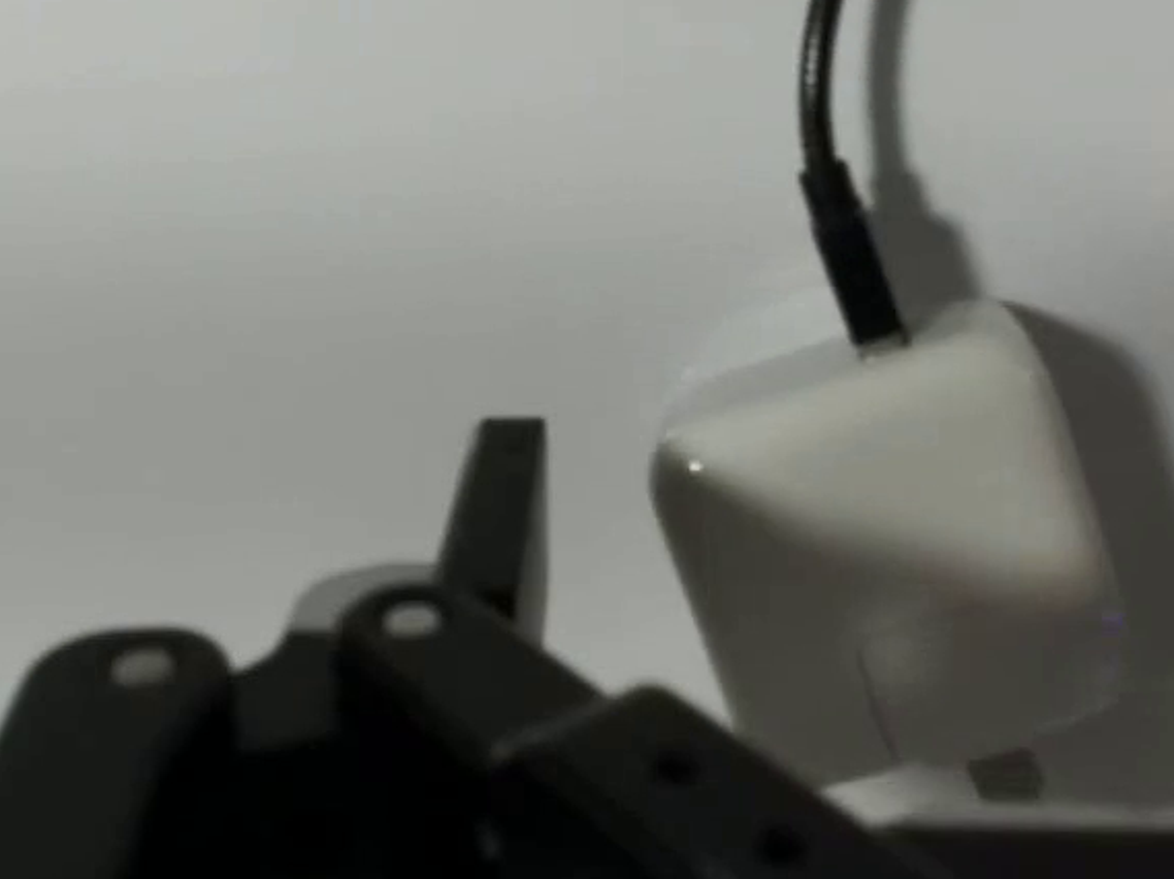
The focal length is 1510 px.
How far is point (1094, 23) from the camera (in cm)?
17.6
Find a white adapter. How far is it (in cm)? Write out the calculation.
Pixel: (867, 475)
Edges: (823, 345), (955, 762)
Size in pixels = sqrt((955 - 823)^2 + (762 - 345)^2) = 437 px
Actual size: about 5.0 cm
Depth = focal length * actual size / size in pixels = 1510 * 5.0 / 437 = 17.3 cm
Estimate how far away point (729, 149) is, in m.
0.184
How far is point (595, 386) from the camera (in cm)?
19.2
